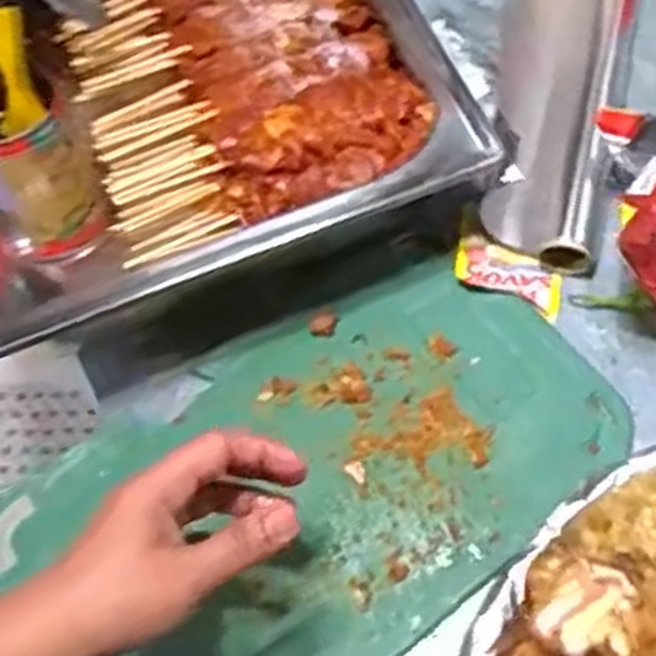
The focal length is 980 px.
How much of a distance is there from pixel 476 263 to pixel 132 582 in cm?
30.5

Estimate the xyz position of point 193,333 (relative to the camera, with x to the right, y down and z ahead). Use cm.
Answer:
(-8.4, 0.2, 64.6)

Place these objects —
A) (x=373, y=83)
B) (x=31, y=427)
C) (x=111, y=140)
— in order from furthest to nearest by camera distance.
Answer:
(x=31, y=427) → (x=111, y=140) → (x=373, y=83)

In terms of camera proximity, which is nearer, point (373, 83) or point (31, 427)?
point (373, 83)

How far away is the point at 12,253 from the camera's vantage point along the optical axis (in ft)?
2.28

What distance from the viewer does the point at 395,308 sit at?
0.63m

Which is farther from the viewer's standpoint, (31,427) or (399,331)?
(31,427)

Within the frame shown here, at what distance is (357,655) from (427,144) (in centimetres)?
28.9

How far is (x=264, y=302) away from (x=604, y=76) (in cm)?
28.5

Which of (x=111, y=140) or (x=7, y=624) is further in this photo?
(x=111, y=140)

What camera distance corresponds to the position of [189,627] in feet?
1.83

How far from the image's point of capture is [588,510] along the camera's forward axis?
53.7cm

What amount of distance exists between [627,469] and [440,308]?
0.516 ft

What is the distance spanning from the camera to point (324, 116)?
59.3 cm

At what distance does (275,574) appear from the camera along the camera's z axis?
1.857 feet

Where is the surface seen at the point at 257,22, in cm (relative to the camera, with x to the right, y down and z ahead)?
(-4.8, -21.1, 67.2)

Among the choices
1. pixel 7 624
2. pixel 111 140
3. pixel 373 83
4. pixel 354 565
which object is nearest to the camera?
pixel 7 624

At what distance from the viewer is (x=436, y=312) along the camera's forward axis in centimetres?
62.2

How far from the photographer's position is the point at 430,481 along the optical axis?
1.875 feet

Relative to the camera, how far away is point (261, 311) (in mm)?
645

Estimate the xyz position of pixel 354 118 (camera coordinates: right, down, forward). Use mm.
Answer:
(17, -129, 594)

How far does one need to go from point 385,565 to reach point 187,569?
0.16 m

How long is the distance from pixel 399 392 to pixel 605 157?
8.30 inches
